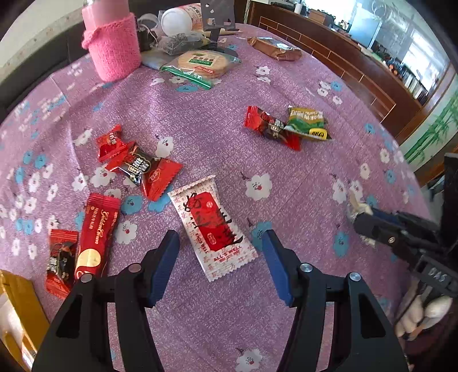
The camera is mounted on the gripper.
Prompt: If a text caption were centered exactly between the green packet located at (304, 122) and the red-and-white packet located at (221, 247), on which side of the caption would the green packet located at (304, 122) be: left or right?
Response: Right.

Prompt: Which object has less sideways clearance from the picture's left border, the red-and-white packet located at (221, 247) or the green packet located at (304, 122)?
Response: The red-and-white packet.

Prompt: Using the usual image convention with the origin at the top-left corner, which has a smaller row index: the red-and-white packet located at (221, 247) or the green packet located at (304, 122)?
Response: The green packet.

